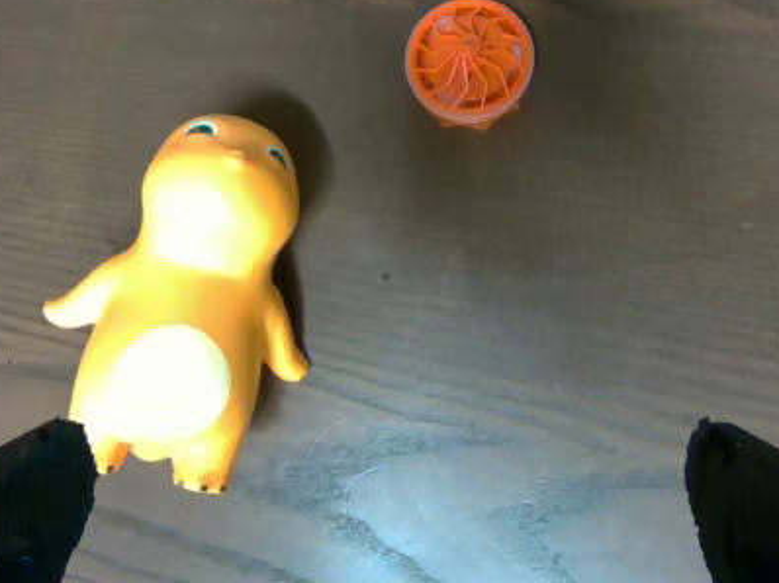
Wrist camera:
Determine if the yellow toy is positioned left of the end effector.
yes
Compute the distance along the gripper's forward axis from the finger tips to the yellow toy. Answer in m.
0.122 m
